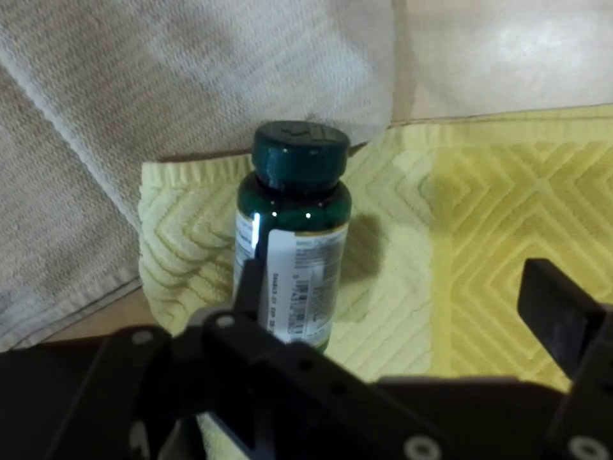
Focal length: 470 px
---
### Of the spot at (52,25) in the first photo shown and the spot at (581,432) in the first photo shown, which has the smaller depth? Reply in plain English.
The nearer one is the spot at (581,432) in the first photo shown.

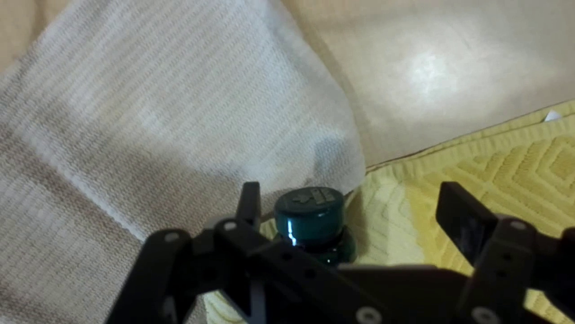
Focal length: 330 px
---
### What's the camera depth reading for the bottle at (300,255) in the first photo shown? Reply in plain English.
Somewhere near 21.0 centimeters.

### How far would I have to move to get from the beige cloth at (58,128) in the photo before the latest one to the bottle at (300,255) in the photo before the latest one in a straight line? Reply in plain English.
Estimated: 13.8 centimeters.

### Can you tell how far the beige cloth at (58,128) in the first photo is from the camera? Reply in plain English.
It's roughly 23.4 centimeters from the lens.

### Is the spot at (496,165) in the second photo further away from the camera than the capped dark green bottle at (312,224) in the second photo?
yes

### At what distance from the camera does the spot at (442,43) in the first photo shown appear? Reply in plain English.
Roughly 23.0 centimeters from the viewpoint.

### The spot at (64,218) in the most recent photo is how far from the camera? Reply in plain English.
22.3 centimeters from the camera.

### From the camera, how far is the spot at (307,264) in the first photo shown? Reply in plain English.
Maybe 21.3 centimeters.

